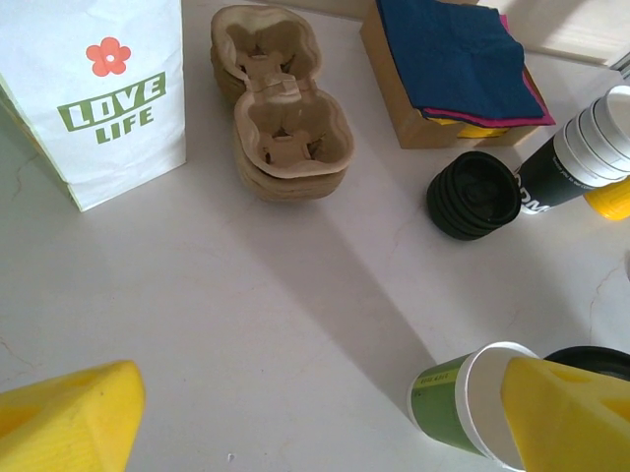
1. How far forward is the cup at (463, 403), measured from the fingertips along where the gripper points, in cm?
That'd be 12.5 centimetres.
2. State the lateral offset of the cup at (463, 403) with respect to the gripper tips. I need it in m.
Roughly 0.102 metres to the right for the cup at (463, 403).
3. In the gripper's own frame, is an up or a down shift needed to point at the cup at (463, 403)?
For pointing at the cup at (463, 403), the required vertical shift in the end effector's frame is down.
